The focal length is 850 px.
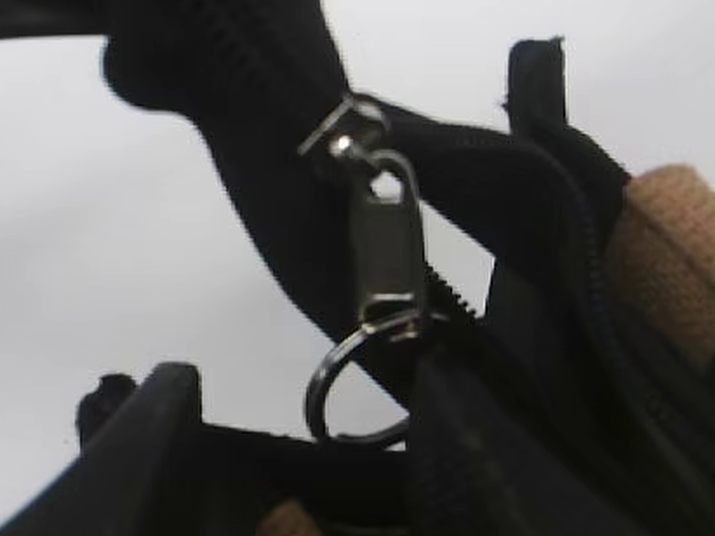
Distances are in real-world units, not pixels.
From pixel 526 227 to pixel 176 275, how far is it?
0.855ft

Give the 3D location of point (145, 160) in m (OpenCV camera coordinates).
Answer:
(-0.101, -0.051, 0.402)

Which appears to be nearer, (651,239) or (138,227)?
(651,239)

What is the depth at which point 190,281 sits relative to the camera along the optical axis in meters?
0.363

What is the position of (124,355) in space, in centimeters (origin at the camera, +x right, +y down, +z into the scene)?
(-9.6, 3.6, 34.9)

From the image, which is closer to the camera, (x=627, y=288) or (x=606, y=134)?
(x=627, y=288)

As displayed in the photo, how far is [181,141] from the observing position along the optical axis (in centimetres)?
40.5

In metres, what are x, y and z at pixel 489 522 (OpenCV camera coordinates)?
(0.012, 0.024, 0.082)

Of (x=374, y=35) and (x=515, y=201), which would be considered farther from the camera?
(x=374, y=35)

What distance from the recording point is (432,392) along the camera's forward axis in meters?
0.106

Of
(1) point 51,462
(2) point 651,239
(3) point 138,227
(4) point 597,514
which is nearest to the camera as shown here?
(4) point 597,514

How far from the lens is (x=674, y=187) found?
0.131 meters

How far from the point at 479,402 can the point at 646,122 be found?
11.27 inches

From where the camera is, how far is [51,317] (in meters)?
0.365

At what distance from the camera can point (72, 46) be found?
45.7 centimetres

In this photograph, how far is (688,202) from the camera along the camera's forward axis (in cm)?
12.9

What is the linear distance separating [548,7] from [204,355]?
8.83 inches

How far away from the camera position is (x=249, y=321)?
0.348 meters

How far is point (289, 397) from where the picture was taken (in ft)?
1.072

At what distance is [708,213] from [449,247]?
22.5cm

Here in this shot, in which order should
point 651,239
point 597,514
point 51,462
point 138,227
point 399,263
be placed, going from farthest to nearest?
point 138,227
point 51,462
point 651,239
point 399,263
point 597,514

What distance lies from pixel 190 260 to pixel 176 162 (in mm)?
57

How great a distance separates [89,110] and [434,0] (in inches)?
7.12
